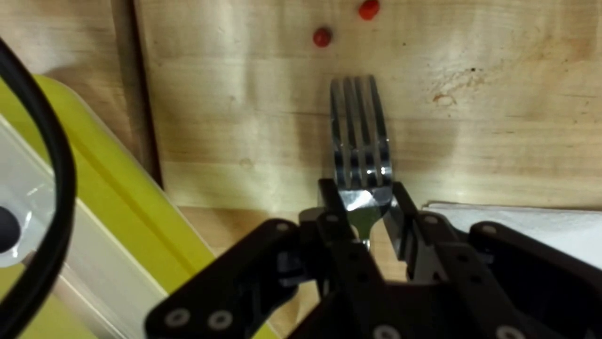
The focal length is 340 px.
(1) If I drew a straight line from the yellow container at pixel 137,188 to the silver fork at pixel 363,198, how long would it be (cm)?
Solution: roughly 10.2 cm
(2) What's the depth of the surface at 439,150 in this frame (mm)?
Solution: Estimated at 169 mm.
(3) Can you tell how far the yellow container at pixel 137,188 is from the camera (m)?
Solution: Close to 0.151 m.
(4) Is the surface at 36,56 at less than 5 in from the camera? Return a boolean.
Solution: False
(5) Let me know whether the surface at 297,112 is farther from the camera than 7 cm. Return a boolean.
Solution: True
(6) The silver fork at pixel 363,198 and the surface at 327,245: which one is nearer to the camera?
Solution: The surface at 327,245, it seems.
